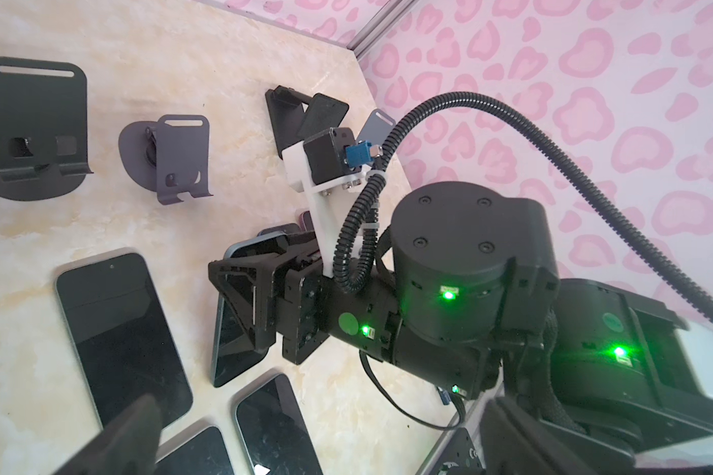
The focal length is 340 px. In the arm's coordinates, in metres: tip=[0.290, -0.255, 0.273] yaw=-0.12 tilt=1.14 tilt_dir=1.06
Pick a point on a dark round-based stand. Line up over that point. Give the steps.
Dark round-based stand: at (53, 184)
Spot straight below the gripper: (97, 432)
Gap right in the image: about -0.087 m
Gap up in the image: about 0.181 m
Image right, in the arm's axes = (cos(yaw), sin(yaw)) = (cos(-0.12), sin(-0.12)) = (0.993, -0.120)
Image up, in the arm's axes = (-sin(yaw), cos(yaw)) = (0.120, 0.993)
Move = gap right * image right + gap up * image up = -0.087 * (0.993, -0.120) + 0.181 * (0.120, 0.993) = (-0.065, 0.190) m
New position = tip + move = (0.290, -0.255) + (-0.065, 0.190) = (0.225, -0.065) m
Length of the move = sqrt((-0.065)^2 + 0.190^2) = 0.201 m
Lined up before the move (within 0.02 m)? 0.201 >= 0.02, so no
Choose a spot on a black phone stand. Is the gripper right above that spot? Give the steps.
Black phone stand: at (23, 144)
Spot straight below the gripper: (97, 432)
Gap right in the image: about -0.111 m
Gap up in the image: about 0.173 m
Image right, in the arm's axes = (cos(yaw), sin(yaw)) = (cos(-0.12), sin(-0.12)) = (0.993, -0.120)
Image up, in the arm's axes = (-sin(yaw), cos(yaw)) = (0.120, 0.993)
Move = gap right * image right + gap up * image up = -0.111 * (0.993, -0.120) + 0.173 * (0.120, 0.993) = (-0.089, 0.185) m
New position = tip + move = (0.290, -0.255) + (-0.089, 0.185) = (0.201, -0.070) m
Length of the move = sqrt((-0.089)^2 + 0.185^2) = 0.205 m
Lined up (within 0.02 m)? 0.205 >= 0.02, so no
